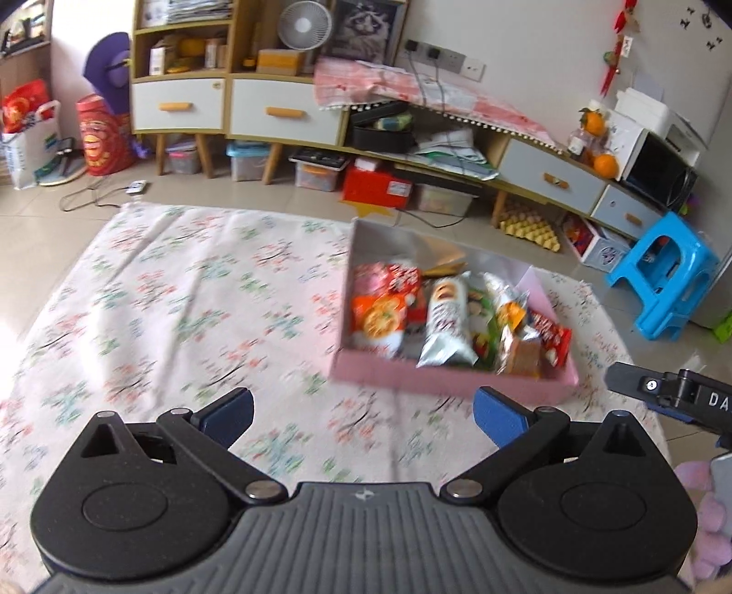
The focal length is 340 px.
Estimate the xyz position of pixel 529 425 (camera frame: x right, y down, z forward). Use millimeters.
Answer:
(51, 35, 91)

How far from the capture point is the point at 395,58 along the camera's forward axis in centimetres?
98.0

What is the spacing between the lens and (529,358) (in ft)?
0.95

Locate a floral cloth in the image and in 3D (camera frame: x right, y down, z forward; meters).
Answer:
(183,311), at (-0.175, 0.001, 0.302)

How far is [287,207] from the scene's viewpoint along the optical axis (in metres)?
1.06

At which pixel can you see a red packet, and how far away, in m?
[551,341], 0.320 m

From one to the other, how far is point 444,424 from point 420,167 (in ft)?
3.21

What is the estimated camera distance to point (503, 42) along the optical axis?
90.5cm

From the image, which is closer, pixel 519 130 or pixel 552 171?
pixel 519 130

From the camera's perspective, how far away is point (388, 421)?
27.4cm

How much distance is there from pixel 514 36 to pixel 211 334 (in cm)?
140.8

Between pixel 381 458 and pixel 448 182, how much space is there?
41.51 inches

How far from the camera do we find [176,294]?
315mm

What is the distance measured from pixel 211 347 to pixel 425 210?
3.483 ft

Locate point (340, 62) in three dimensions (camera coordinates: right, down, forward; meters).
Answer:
(-0.073, -0.805, 0.887)

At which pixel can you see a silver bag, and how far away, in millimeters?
[446,327], 266 millimeters

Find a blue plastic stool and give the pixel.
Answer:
[664, 274]

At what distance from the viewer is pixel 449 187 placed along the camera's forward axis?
3.638 ft

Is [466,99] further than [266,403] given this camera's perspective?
Yes

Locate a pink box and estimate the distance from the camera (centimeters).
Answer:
(451, 382), 28.5 centimeters

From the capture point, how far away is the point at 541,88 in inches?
39.60

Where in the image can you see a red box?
[378,185]

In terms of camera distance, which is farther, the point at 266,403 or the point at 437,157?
the point at 437,157
